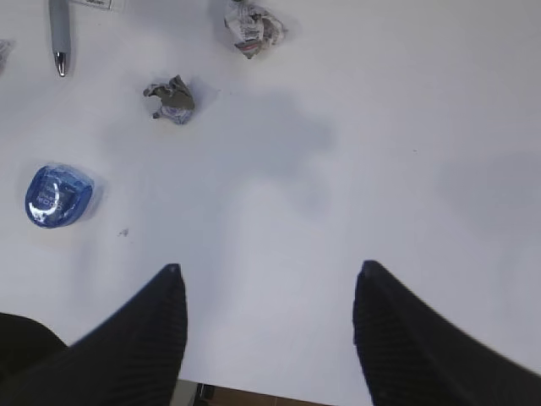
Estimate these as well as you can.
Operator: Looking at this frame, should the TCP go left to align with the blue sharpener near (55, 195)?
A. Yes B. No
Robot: A
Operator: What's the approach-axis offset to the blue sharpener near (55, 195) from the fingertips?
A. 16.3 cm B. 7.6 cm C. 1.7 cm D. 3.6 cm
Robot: A
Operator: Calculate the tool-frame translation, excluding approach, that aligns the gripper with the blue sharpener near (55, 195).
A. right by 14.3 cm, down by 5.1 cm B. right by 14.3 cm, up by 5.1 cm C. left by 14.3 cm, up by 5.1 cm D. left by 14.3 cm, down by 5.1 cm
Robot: D
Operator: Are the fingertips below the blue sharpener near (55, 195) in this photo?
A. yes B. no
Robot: A
